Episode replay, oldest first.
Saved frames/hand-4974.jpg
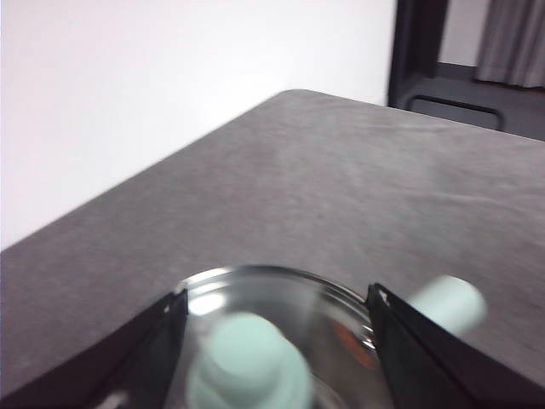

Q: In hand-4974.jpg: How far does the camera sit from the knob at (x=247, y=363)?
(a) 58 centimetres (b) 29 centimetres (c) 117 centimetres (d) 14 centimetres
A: (d)
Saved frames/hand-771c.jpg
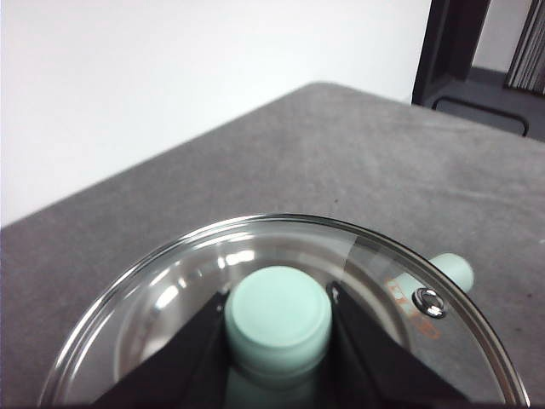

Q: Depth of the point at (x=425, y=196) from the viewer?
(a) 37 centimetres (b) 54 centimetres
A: (b)
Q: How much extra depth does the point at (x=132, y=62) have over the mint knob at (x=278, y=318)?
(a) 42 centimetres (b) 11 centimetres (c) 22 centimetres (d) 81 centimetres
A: (a)
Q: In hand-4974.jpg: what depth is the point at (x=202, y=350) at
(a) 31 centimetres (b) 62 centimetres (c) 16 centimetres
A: (c)
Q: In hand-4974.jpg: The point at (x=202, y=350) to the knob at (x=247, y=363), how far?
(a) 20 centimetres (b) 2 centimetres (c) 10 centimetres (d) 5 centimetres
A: (b)
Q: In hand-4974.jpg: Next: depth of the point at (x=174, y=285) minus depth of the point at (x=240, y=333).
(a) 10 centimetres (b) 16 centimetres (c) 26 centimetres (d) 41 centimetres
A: (c)
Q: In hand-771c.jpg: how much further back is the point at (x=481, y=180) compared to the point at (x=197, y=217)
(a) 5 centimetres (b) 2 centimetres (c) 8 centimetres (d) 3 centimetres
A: (c)
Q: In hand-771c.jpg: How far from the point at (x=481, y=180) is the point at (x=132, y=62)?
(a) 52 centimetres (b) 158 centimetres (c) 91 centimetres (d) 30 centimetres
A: (a)
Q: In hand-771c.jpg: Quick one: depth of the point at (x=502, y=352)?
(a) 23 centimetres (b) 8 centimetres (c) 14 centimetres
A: (c)
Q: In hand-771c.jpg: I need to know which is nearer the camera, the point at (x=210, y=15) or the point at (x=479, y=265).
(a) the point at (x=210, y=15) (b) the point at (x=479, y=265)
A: (b)
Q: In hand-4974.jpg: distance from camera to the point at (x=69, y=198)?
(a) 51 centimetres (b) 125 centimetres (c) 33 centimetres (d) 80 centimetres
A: (a)
